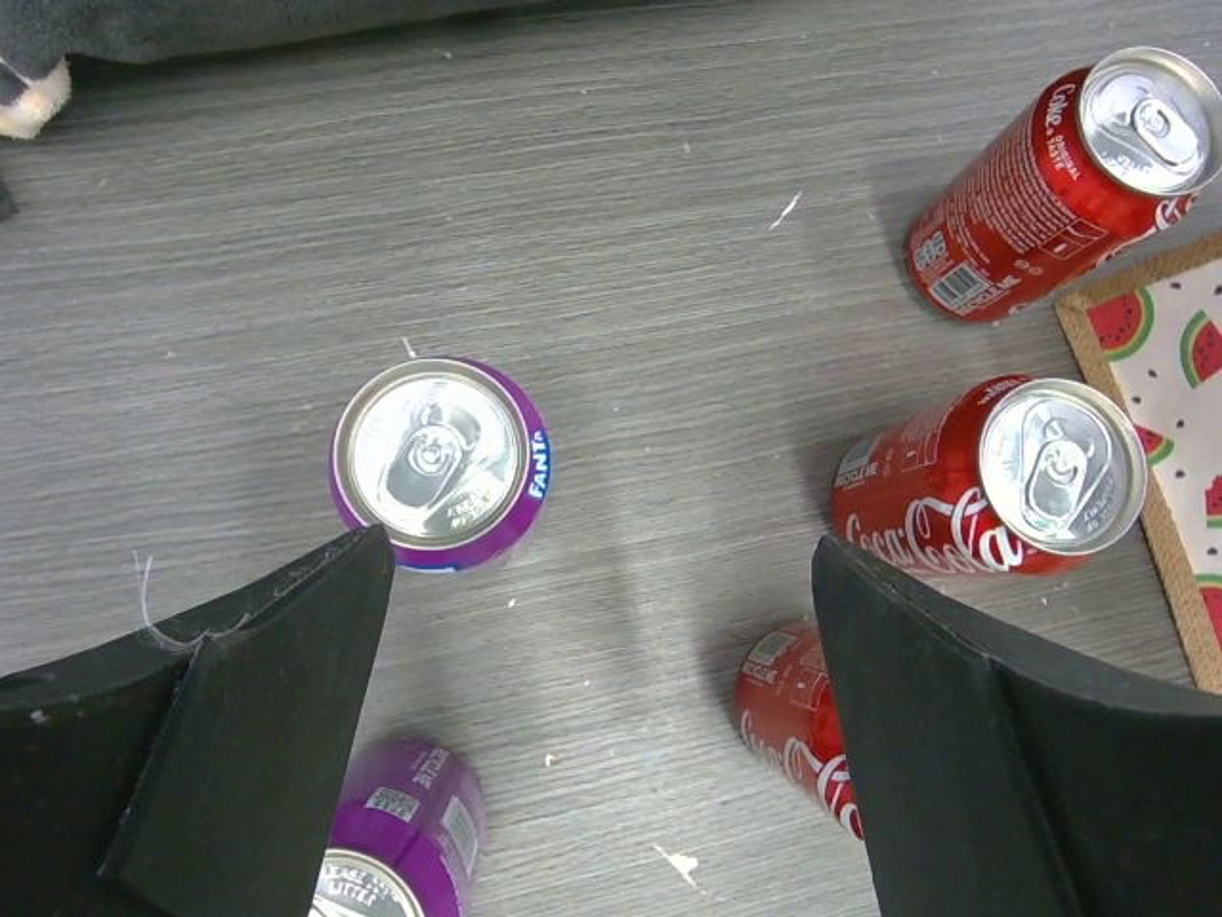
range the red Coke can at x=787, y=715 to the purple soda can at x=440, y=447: 139 millimetres
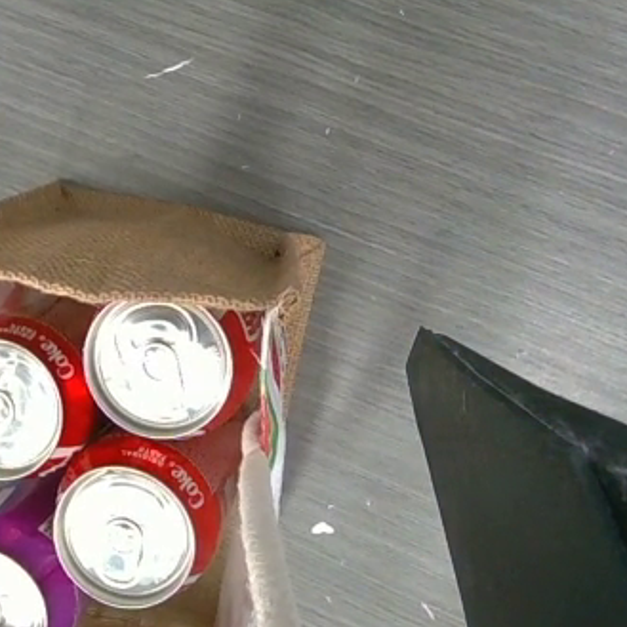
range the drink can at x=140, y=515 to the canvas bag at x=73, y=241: 102 millimetres
